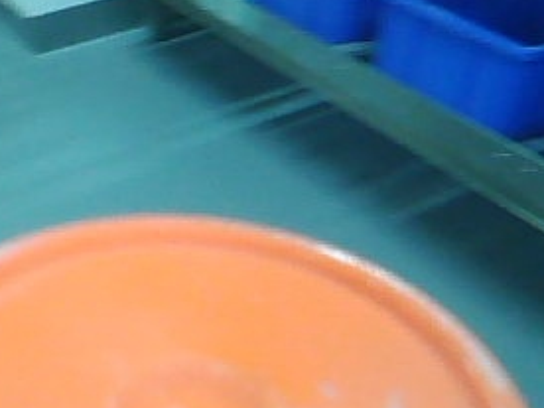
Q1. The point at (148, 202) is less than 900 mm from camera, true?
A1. No.

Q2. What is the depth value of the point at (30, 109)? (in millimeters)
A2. Estimated at 2383 mm.

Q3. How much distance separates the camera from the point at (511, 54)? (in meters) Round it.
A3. I'd say 1.62 m.

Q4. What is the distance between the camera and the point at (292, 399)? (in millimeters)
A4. It's roughly 90 mm from the lens.

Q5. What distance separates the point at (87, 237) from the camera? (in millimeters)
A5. Estimated at 107 mm.

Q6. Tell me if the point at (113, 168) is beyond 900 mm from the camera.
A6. Yes.

